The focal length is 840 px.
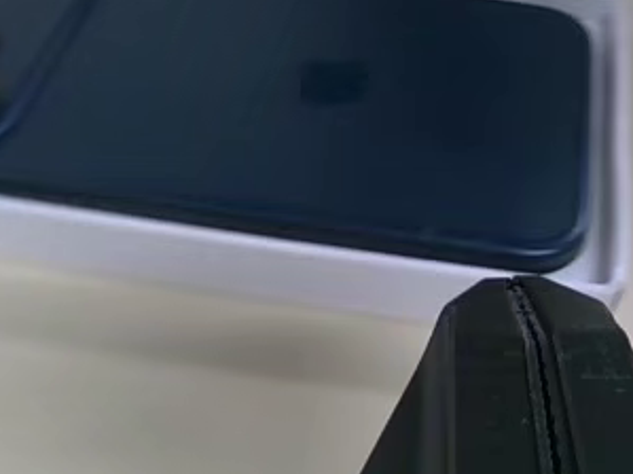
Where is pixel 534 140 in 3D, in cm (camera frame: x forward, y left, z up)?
(16.3, -4.4, 1.9)

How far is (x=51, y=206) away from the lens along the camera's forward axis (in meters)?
0.158

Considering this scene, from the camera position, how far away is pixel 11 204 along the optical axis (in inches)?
6.19

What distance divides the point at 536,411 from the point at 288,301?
97mm

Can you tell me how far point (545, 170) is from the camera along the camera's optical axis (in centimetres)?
15.8

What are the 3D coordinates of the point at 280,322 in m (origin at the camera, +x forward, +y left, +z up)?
(0.162, 0.006, -0.016)

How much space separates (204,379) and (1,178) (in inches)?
2.02

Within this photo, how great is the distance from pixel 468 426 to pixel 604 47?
0.155 metres

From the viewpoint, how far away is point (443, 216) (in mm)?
150

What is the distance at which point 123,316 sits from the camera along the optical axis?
16.6 cm

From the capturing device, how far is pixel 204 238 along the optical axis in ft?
0.498

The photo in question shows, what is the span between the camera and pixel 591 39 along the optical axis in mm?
183

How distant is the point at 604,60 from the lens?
0.192 metres

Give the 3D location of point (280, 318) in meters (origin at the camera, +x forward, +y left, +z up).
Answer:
(0.162, 0.006, -0.016)

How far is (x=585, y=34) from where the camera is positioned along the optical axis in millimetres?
183
